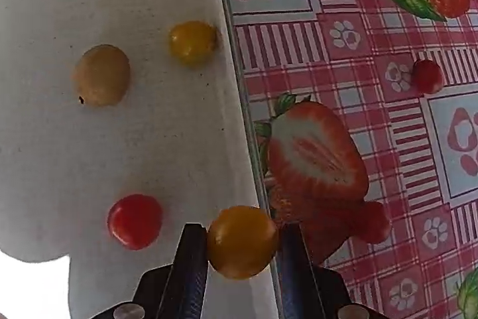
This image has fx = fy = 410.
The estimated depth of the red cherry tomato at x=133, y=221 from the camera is 15.8 cm.
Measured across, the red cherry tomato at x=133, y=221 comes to 2.3 cm.
